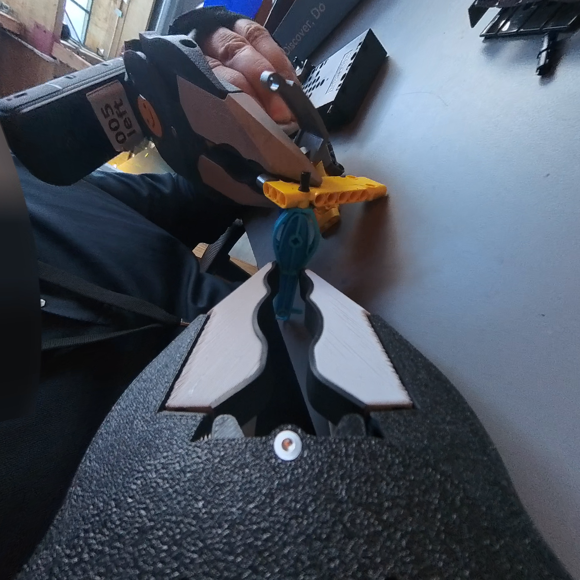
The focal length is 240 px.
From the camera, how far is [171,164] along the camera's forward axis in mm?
200

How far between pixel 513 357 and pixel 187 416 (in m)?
0.101

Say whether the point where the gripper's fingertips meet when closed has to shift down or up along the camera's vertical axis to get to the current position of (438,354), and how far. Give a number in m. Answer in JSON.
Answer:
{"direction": "down", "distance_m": 0.040}

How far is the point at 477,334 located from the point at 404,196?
85mm

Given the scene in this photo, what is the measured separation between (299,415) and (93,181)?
37.8 centimetres

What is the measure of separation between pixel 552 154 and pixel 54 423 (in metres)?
0.313

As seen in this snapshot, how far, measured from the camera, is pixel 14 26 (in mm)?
3099

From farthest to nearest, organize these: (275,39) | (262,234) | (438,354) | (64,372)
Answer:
(275,39) → (262,234) → (64,372) → (438,354)

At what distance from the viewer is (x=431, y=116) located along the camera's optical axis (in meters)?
0.142

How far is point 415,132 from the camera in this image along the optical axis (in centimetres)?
14.7

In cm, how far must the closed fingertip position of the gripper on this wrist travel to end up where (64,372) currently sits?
19.7

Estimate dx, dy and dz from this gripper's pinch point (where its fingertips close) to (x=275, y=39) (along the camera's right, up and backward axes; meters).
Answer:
(-0.021, 0.352, -0.203)

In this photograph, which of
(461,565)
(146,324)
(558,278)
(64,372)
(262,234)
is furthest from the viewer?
(262,234)

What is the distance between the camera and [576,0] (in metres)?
0.090

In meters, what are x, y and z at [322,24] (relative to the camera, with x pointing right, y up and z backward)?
(0.043, 0.348, -0.318)

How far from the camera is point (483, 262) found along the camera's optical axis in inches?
3.75

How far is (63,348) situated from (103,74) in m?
0.200

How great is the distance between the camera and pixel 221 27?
0.159m

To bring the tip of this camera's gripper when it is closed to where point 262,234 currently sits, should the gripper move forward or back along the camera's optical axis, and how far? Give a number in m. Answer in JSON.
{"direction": "forward", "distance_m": 0.142}

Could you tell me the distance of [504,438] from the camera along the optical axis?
0.075m

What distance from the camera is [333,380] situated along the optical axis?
0.228ft

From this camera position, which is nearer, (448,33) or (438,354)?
(438,354)

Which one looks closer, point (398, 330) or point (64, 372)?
point (398, 330)

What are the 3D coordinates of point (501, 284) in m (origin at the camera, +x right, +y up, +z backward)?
(0.077, 0.002, -0.088)

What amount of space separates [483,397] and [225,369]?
86 millimetres

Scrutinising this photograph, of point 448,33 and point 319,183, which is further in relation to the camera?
point 448,33

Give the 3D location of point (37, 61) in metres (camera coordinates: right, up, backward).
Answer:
(-3.494, 3.164, -3.369)
